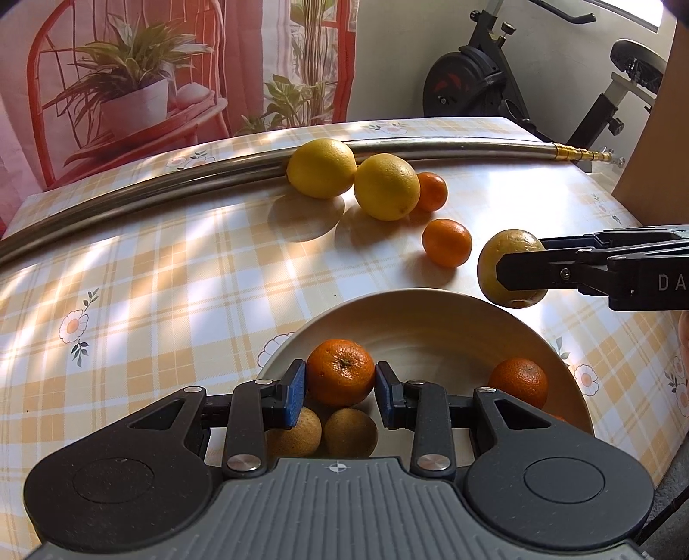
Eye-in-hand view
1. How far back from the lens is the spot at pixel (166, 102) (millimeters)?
approx. 464 mm
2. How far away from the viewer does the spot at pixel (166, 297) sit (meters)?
approx. 0.208 m
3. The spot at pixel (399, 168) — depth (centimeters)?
approx. 23.8 cm
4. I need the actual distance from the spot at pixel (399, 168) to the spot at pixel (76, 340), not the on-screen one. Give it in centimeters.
approx. 28.2 cm
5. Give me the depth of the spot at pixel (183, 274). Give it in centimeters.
approx. 22.2 cm
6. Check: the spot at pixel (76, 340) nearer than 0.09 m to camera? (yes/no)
no
